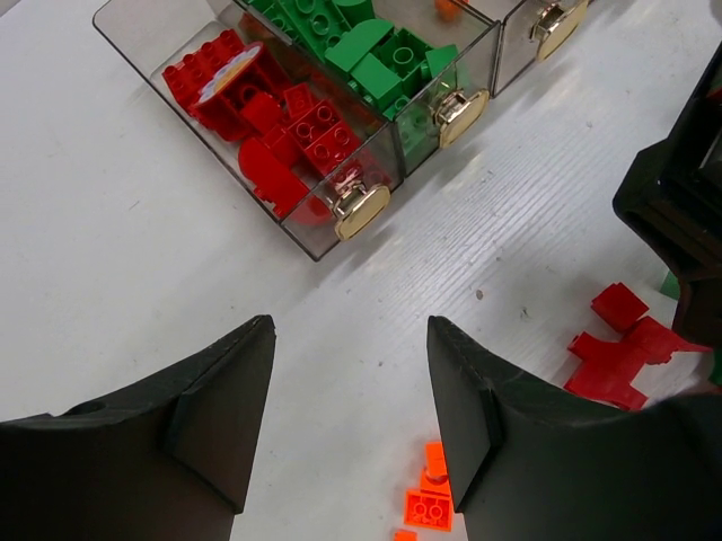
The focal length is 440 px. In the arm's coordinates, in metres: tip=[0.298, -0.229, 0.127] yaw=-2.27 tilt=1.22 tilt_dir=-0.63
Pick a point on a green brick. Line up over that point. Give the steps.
Green brick: pixel (367, 34)
Going straight down, the gripper lands at: (393, 366)
Offset right in the picture ~ -0.004 m
Offset up in the picture ~ 0.202 m
Picture right, in the arm's axes = (cos(yaw), sin(yaw)) = (cos(-2.27), sin(-2.27)) = (-0.644, -0.765)
Picture up, in the arm's axes = (-sin(yaw), cos(yaw)) = (0.765, -0.644)
Move = offset right * picture right + offset up * picture up = -0.004 * (-0.644, -0.765) + 0.202 * (0.765, -0.644) = (0.157, -0.127) m
Target = tip + move = (0.298, -0.229) + (0.157, -0.127) = (0.455, -0.356) m
Length of the move = sqrt(0.157**2 + (-0.127)**2) = 0.202 m
Lined up already (within 0.02 m)? 0.202 >= 0.02, so no
